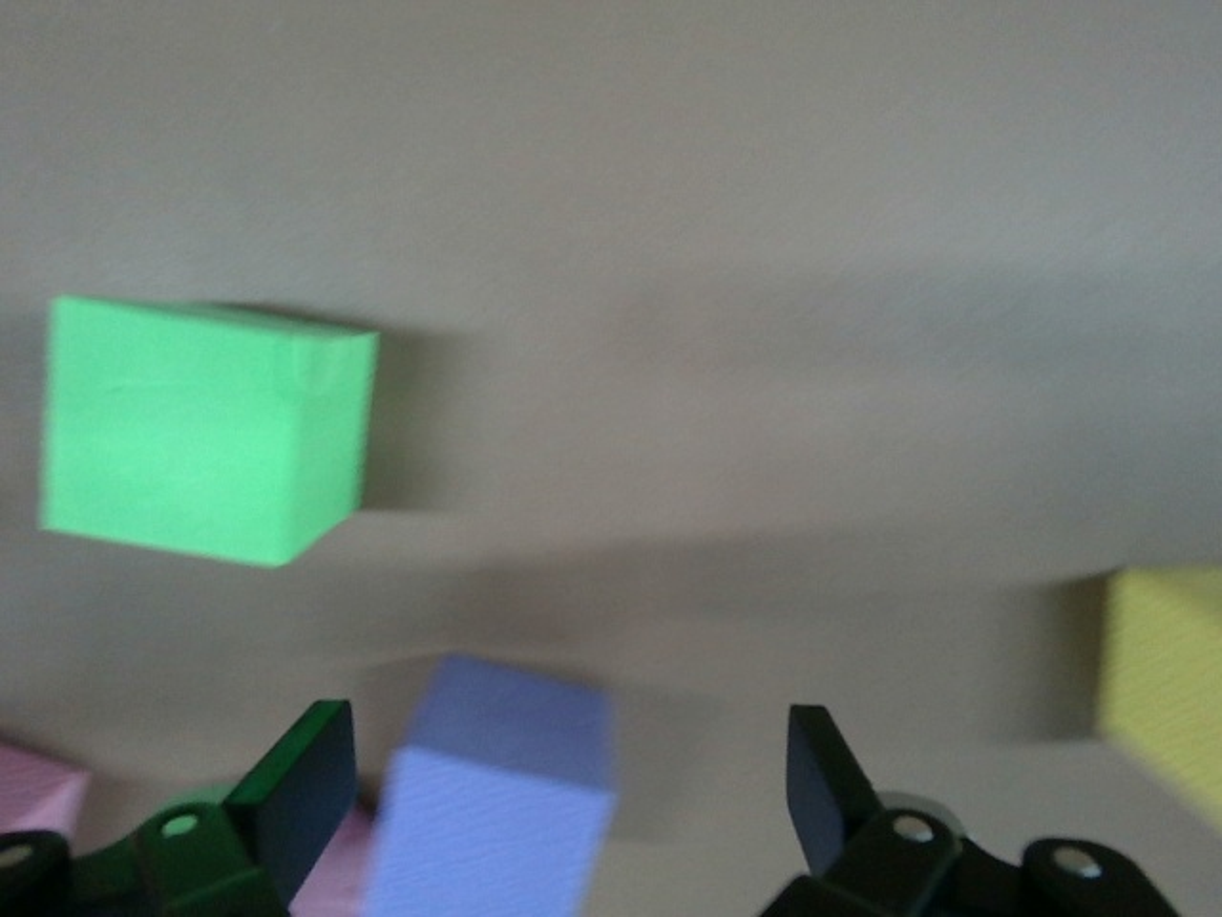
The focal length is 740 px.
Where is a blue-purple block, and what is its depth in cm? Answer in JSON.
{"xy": [499, 793], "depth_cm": 20.3}
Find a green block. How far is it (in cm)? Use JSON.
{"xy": [205, 425], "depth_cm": 18.4}
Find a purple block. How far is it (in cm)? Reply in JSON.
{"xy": [41, 788], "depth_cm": 25.4}
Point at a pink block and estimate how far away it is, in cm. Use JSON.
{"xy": [337, 889], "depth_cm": 24.4}
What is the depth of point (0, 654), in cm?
25.8
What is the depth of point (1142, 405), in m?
0.244
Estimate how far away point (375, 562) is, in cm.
25.2
